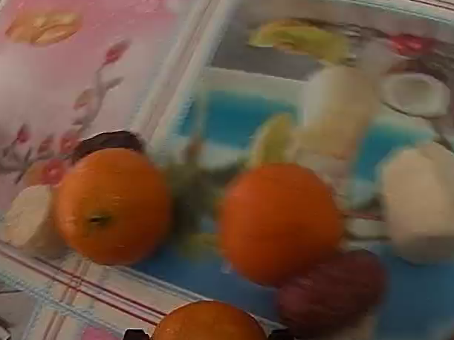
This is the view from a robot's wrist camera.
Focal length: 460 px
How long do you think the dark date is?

3 cm

